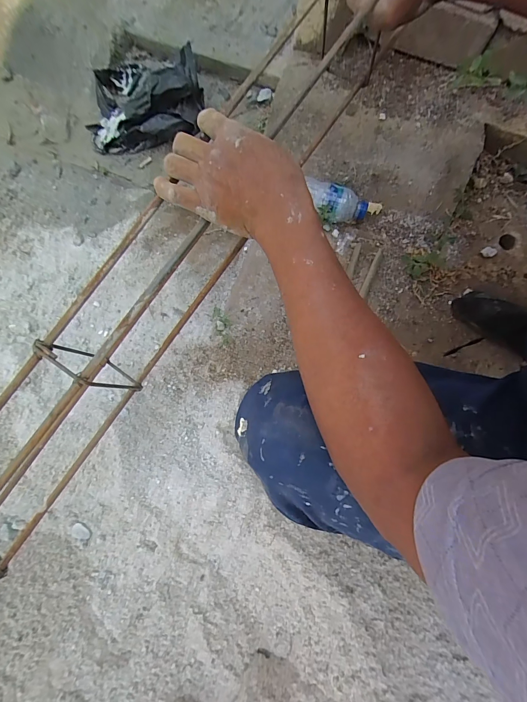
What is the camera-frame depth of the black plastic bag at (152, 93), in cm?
64.3
